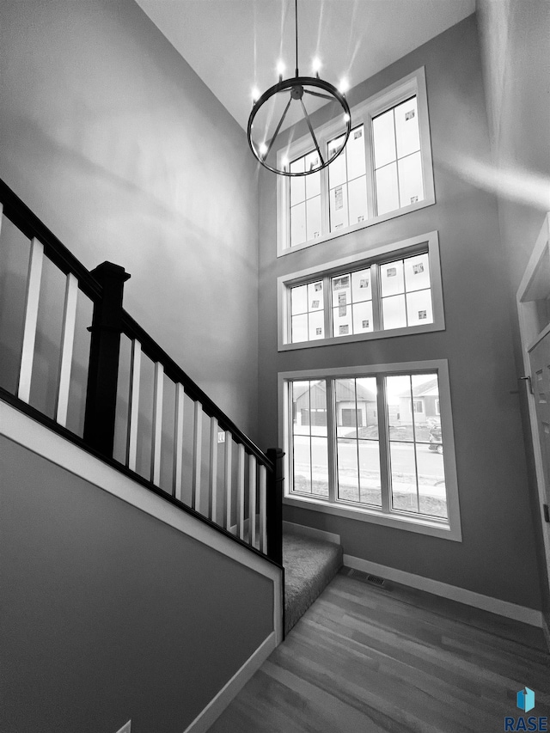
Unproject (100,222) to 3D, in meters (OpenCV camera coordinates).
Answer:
(-1.49, -1.23, 2.62)

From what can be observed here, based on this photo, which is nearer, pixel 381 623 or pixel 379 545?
pixel 381 623

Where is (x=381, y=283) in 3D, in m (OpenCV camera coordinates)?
(1.24, -0.98, 3.60)

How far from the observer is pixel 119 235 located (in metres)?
2.75

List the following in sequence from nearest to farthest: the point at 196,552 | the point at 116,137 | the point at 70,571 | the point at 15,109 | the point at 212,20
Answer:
1. the point at 70,571
2. the point at 196,552
3. the point at 15,109
4. the point at 116,137
5. the point at 212,20

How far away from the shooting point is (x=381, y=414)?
3.39 metres

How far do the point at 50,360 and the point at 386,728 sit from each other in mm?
3001

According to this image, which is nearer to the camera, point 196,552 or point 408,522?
point 196,552

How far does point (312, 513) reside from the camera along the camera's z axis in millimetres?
3609

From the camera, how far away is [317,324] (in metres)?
4.05

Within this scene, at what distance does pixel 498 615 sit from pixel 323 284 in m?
3.67

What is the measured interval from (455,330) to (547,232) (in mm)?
1775

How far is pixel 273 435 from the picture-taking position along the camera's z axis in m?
4.05

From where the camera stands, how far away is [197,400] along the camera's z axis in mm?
1809

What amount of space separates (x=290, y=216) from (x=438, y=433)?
352cm

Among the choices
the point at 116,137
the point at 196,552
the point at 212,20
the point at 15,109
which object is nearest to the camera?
the point at 196,552

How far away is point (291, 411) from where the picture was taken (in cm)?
413

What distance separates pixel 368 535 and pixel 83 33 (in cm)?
530

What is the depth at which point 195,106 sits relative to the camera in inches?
145

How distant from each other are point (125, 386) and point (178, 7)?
3901 millimetres

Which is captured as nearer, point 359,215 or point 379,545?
point 379,545

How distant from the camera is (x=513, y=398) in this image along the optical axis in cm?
267

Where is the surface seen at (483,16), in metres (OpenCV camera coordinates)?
(1.85, -3.10, 2.72)
